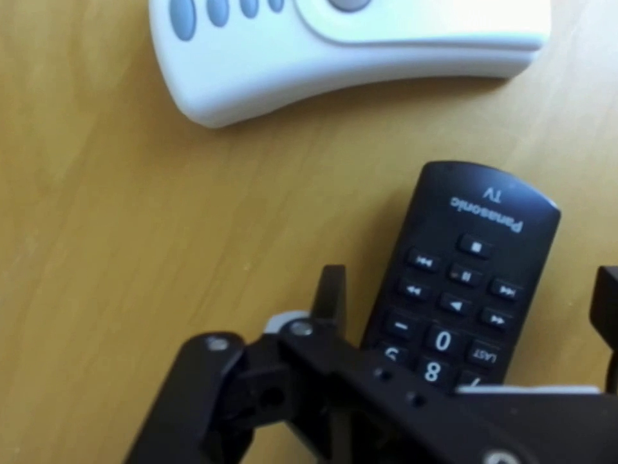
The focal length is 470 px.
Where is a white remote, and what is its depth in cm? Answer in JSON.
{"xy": [363, 55], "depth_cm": 14.7}
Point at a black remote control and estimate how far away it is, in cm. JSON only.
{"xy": [461, 277], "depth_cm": 15.5}
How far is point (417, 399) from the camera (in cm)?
8.5
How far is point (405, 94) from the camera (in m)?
0.180
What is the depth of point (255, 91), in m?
0.150
